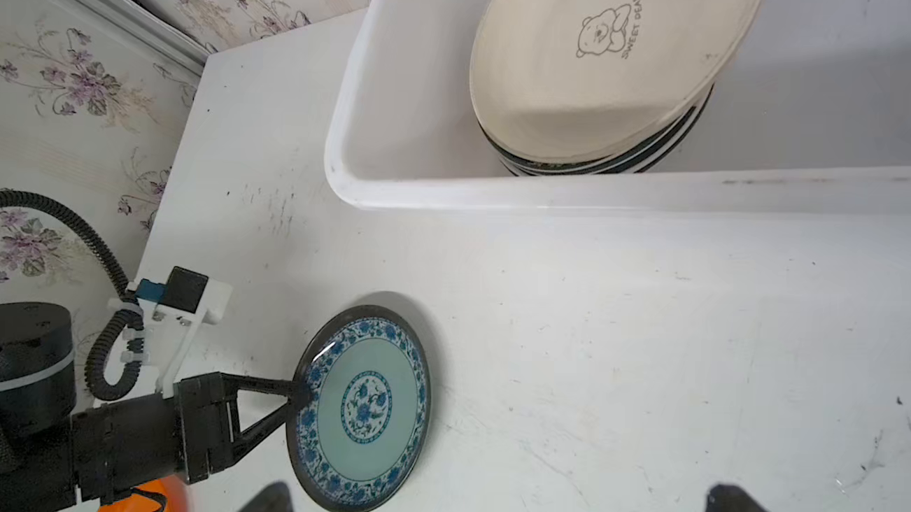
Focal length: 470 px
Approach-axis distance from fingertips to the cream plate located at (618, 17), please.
27.5 centimeters ahead.
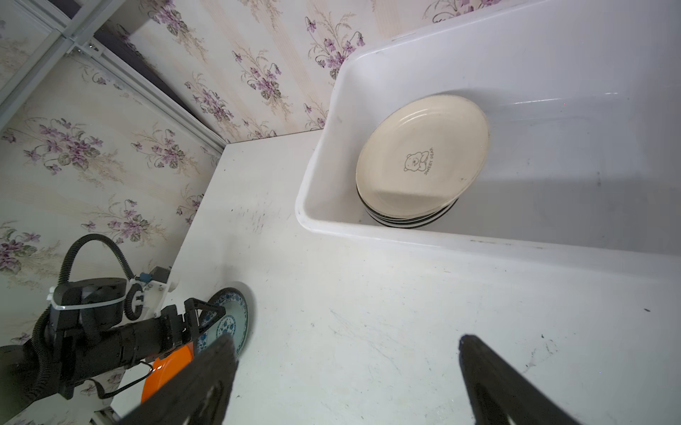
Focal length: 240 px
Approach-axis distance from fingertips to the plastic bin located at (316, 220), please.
20.5 centimeters ahead.
